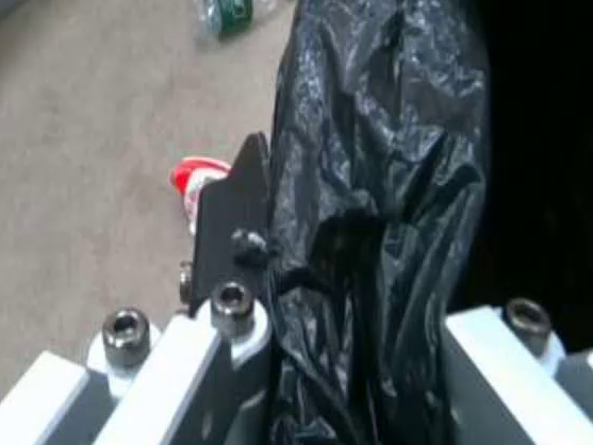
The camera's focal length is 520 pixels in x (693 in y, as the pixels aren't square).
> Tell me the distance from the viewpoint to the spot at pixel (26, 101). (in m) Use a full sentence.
Seen from the camera, the spot at pixel (26, 101) lies at a depth of 0.648 m.
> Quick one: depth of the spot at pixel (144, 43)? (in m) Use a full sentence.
In camera coordinates, the spot at pixel (144, 43) has a depth of 0.711 m.
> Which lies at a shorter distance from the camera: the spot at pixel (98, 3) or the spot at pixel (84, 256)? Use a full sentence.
Checking the spot at pixel (98, 3) against the spot at pixel (84, 256), the one with less depth is the spot at pixel (84, 256).
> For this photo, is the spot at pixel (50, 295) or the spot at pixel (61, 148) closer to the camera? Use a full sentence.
Comparing the spot at pixel (50, 295) with the spot at pixel (61, 148), the nearer to the camera is the spot at pixel (50, 295).
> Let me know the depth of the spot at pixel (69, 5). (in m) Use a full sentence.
From the lens, the spot at pixel (69, 5) is about 0.774 m away.
